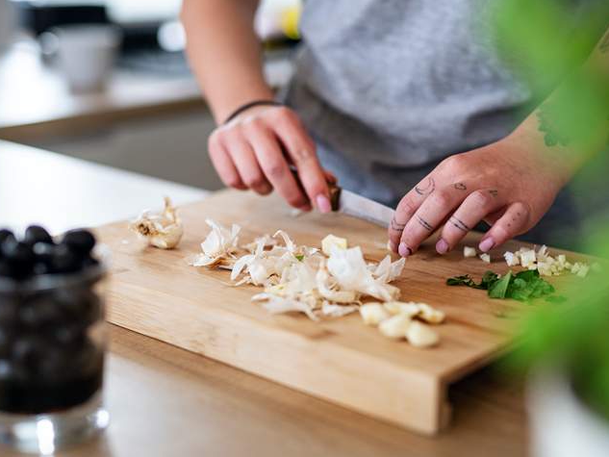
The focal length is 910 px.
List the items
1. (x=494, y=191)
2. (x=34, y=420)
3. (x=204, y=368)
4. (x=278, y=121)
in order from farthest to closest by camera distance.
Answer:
(x=278, y=121) > (x=494, y=191) > (x=204, y=368) > (x=34, y=420)

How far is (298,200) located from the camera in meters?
1.23

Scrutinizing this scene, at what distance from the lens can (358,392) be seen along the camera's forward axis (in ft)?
2.49

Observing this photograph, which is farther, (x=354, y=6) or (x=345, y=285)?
(x=354, y=6)

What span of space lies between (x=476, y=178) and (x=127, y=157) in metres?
1.57

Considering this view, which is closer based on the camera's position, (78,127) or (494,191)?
(494,191)

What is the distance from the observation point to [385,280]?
93cm

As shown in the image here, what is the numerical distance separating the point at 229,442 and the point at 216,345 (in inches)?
6.5

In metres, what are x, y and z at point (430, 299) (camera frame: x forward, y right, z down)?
(0.92, 0.13, 0.07)

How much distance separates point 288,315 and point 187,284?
0.14 meters

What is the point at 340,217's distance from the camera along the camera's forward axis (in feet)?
4.11

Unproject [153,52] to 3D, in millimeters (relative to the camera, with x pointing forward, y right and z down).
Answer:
(3388, -564, -658)

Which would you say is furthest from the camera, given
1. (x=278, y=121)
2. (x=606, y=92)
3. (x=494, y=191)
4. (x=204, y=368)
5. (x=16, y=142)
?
(x=16, y=142)

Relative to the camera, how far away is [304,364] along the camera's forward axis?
31.2 inches

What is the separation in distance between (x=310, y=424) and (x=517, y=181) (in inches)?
18.9

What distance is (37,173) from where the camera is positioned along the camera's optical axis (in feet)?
5.47

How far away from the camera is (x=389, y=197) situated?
1.47 metres

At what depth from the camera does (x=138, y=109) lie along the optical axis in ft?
7.94

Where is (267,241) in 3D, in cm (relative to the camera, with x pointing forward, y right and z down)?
(109, -4, 2)

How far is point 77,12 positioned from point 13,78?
23.6 inches

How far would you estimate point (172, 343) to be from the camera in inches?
35.6

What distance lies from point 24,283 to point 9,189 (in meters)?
0.97

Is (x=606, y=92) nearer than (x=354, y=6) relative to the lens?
Yes
